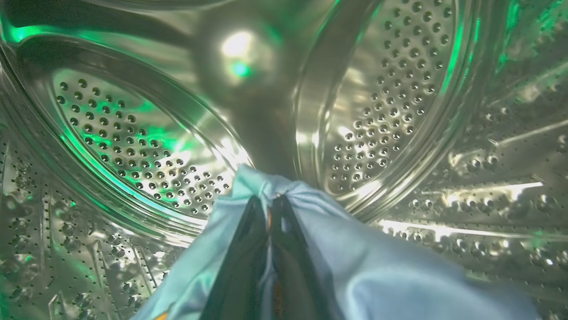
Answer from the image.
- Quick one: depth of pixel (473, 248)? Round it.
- Pixel (473, 248) has a depth from the camera of 0.23 meters.
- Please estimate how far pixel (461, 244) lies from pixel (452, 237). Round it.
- The direct distance between pixel (461, 244) and pixel (452, 237) works out to 0.01 meters.
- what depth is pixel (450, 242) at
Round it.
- The camera is separated from pixel (450, 242) by 0.25 meters.
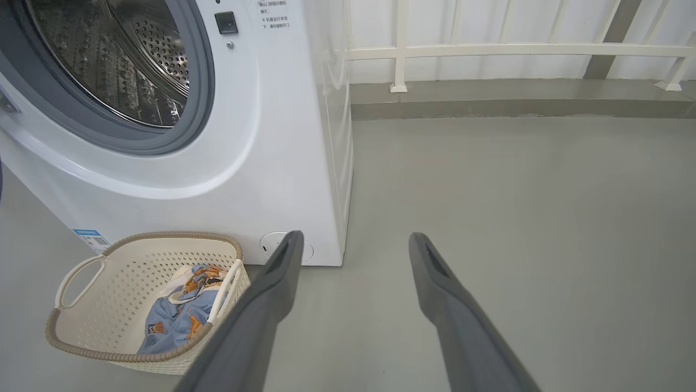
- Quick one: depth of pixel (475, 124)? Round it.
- Pixel (475, 124) has a depth from the camera of 1.00 meters.
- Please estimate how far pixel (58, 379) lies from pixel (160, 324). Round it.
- The direct distance between pixel (58, 379) and pixel (160, 324) works out to 0.22 meters.
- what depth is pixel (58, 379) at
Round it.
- The camera is separated from pixel (58, 379) by 0.44 meters.
